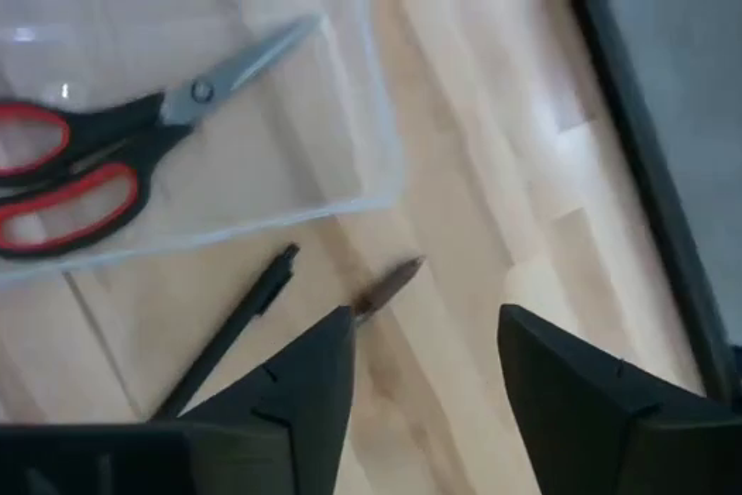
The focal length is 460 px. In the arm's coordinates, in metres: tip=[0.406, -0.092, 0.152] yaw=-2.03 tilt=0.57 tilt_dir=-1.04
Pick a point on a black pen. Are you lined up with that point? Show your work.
Black pen: pixel (275, 275)
Spot straight below the gripper: (319, 315)
Offset right in the image: about -0.025 m
Offset up in the image: about 0.022 m
Image right, in the arm's axes = (cos(yaw), sin(yaw)) = (cos(-2.03), sin(-2.03)) = (-0.443, -0.896)
Image up, in the arm's axes = (-sin(yaw), cos(yaw)) = (0.896, -0.443)
Move = offset right * image right + offset up * image up = -0.025 * (-0.443, -0.896) + 0.022 * (0.896, -0.443) = (0.031, 0.013) m
Goal = tip + move = (0.406, -0.092) + (0.031, 0.013) = (0.437, -0.079) m
Length of the move = sqrt(0.031^2 + 0.013^2) = 0.034 m
Lined up (within 0.02 m)? 0.034 >= 0.02, so no
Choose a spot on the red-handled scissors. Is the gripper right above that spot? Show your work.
Red-handled scissors: pixel (144, 126)
Spot straight below the gripper: (319, 315)
Offset right in the image: about -0.091 m
Offset up in the image: about 0.094 m
Image right, in the arm's axes = (cos(yaw), sin(yaw)) = (cos(-2.03), sin(-2.03)) = (-0.443, -0.896)
Image up, in the arm's axes = (-sin(yaw), cos(yaw)) = (0.896, -0.443)
Move = offset right * image right + offset up * image up = -0.091 * (-0.443, -0.896) + 0.094 * (0.896, -0.443) = (0.125, 0.040) m
Goal = tip + move = (0.406, -0.092) + (0.125, 0.040) = (0.531, -0.052) m
Length of the move = sqrt(0.125^2 + 0.040^2) = 0.131 m
Lined up (within 0.02 m)? 0.131 >= 0.02, so no
